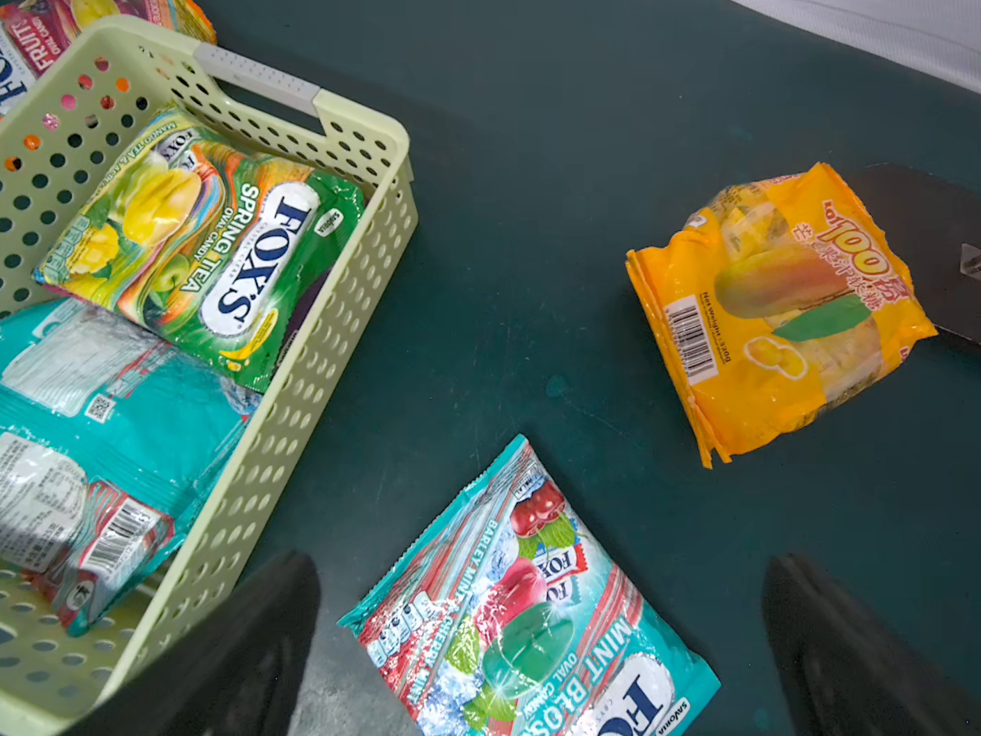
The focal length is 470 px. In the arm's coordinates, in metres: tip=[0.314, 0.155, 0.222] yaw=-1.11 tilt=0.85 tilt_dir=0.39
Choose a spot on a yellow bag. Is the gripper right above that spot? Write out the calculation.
Yellow bag: pixel (776, 312)
Going straight down, the gripper lands at: (509, 542)
Offset right in the picture ≈ 0.164 m
Offset up in the picture ≈ 0.125 m
Picture right, in the arm's axes = (cos(yaw), sin(yaw)) = (cos(-1.11), sin(-1.11)) = (0.445, -0.896)
Picture up, in the arm's axes = (-sin(yaw), cos(yaw)) = (0.896, 0.445)
Move = offset right × picture right + offset up × picture up = 0.164 × (0.445, -0.896) + 0.125 × (0.896, 0.445) = (0.185, -0.091) m
Target = tip + move = (0.314, 0.155) + (0.185, -0.091) = (0.499, 0.064) m
Length of the move = √(0.185² + (-0.091)²) = 0.206 m
Lined up (within 0.02 m)? 0.206 ≥ 0.02, so no
